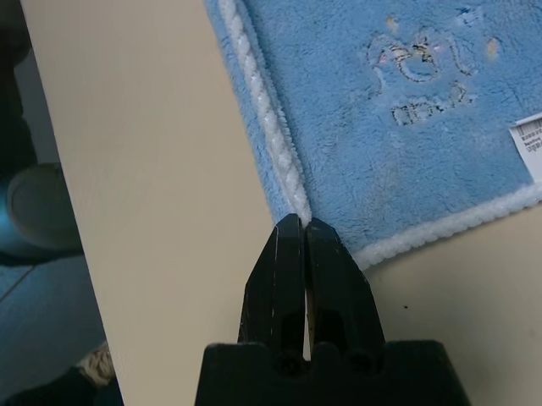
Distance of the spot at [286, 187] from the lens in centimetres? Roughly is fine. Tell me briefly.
Estimated at 13cm.
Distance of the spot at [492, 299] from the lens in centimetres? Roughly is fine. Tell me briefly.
Estimated at 14cm.
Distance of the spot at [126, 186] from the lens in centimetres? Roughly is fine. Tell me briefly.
Estimated at 16cm.
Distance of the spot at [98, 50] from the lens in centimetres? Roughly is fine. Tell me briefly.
Estimated at 16cm.
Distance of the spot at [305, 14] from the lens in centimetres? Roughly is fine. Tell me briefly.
Estimated at 16cm.
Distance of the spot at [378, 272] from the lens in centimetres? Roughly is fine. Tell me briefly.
Estimated at 14cm.
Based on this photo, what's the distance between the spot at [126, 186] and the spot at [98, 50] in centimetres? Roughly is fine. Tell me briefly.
7cm or so.
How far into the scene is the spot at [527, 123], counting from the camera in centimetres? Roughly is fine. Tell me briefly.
14cm, roughly.
